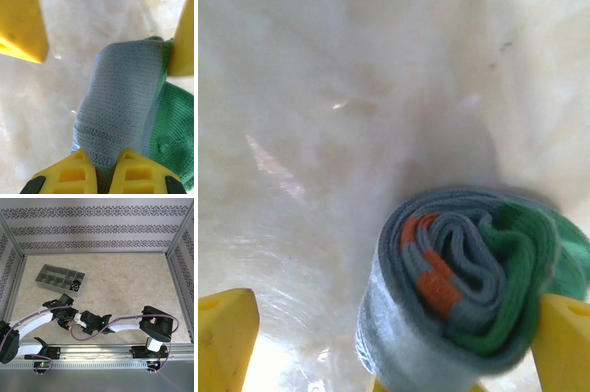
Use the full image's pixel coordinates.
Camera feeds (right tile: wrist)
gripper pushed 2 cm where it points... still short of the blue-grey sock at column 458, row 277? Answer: no
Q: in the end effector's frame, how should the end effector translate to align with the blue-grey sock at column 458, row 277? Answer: right 2 cm, up 0 cm
